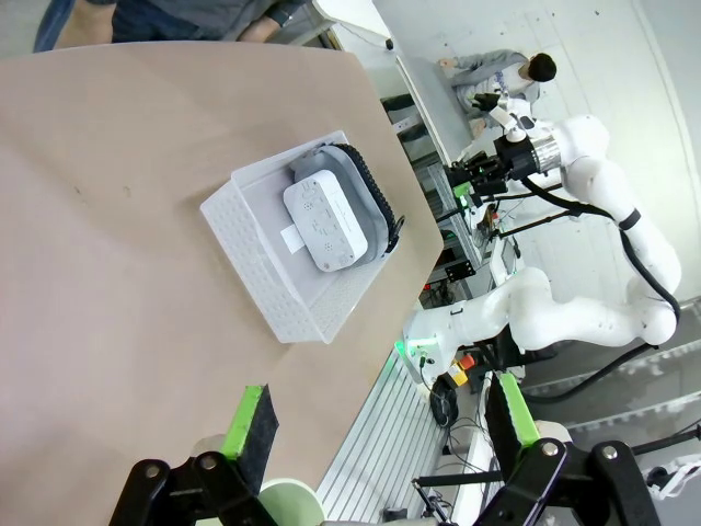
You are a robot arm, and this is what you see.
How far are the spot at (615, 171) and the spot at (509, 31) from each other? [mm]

2987mm

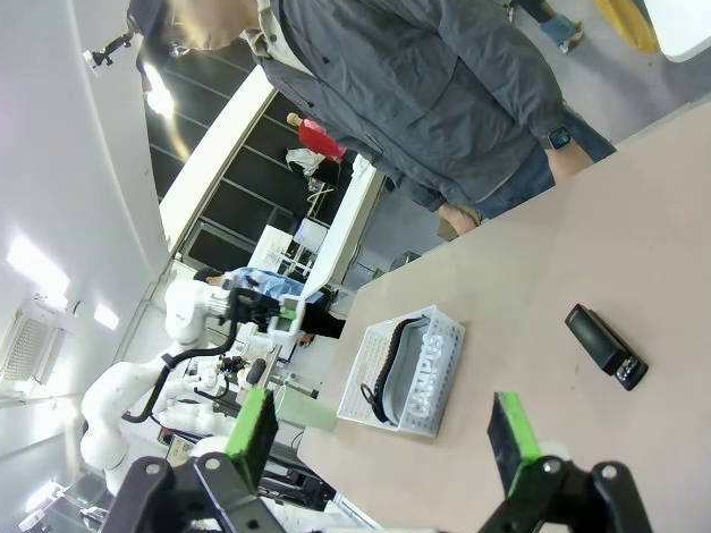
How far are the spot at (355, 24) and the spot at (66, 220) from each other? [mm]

3169mm

